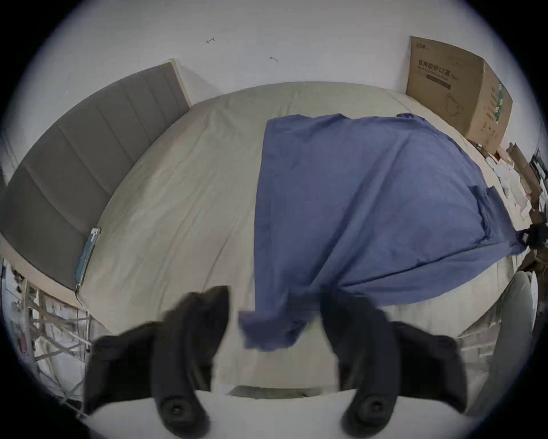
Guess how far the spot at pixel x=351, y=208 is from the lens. 191 mm
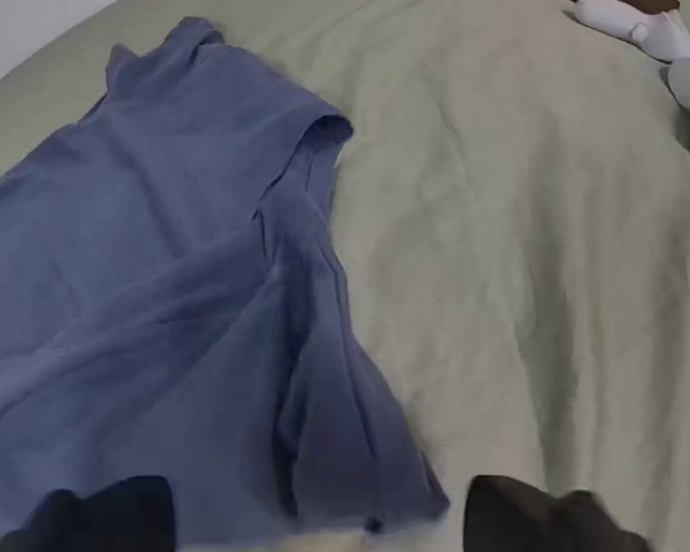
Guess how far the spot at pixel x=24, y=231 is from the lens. 251 mm
